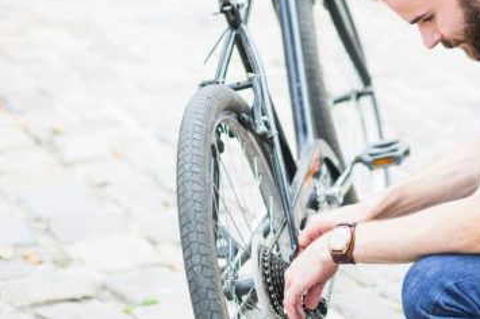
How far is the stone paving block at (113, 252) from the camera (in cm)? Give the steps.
Edges: (74, 258), (153, 245)
Actual size: about 26.3 cm
Size in the image = sqrt((153 - 74)^2 + (258 - 245)^2) = 80 px
Focal length: about 1140 px
Depth = focal length * actual size / size in the image = 1140 * 26.3 / 80 = 374.8 cm
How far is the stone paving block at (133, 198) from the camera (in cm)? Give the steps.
Edges: (116, 179), (169, 215)
Actual size: about 23.6 cm
Size in the image = sqrt((169 - 116)^2 + (215 - 179)^2) = 64 px
Depth = focal length * actual size / size in the image = 1140 * 23.6 / 64 = 420.4 cm
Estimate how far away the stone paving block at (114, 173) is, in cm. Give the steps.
Edges: (71, 167), (148, 180)
Actual size: about 29.8 cm
Size in the image = sqrt((148 - 71)^2 + (180 - 167)^2) = 78 px
Depth = focal length * actual size / size in the image = 1140 * 29.8 / 78 = 435.5 cm
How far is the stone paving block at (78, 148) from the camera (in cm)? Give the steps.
Edges: (56, 151), (106, 143)
Actual size: about 20.4 cm
Size in the image = sqrt((106 - 56)^2 + (151 - 143)^2) = 51 px
Depth = focal length * actual size / size in the image = 1140 * 20.4 / 51 = 456.0 cm
